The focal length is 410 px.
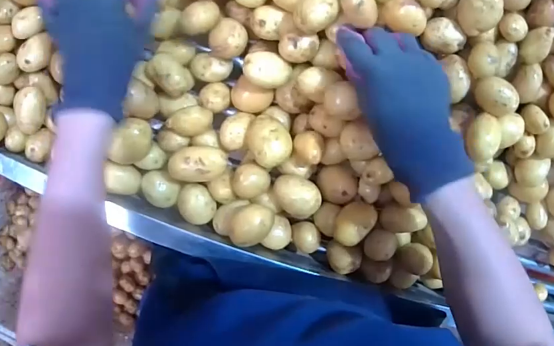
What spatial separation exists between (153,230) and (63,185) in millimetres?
157

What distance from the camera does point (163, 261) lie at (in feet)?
1.389

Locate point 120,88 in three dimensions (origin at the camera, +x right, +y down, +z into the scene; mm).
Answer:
(-126, -66, 305)

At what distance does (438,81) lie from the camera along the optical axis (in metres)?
0.319

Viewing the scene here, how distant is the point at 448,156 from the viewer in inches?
12.08

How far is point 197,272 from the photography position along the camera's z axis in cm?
39.2

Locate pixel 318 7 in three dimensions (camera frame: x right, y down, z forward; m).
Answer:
(0.035, -0.145, 0.337)

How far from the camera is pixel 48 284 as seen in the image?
0.883 ft

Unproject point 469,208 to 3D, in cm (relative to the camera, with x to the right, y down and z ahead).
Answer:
(15.2, 2.9, 29.9)

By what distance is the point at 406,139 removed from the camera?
12.29 inches

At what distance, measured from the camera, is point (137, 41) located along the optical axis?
317mm

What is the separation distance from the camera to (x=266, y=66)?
37.7 centimetres

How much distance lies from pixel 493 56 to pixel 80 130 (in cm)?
35.8

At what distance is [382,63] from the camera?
0.318 meters
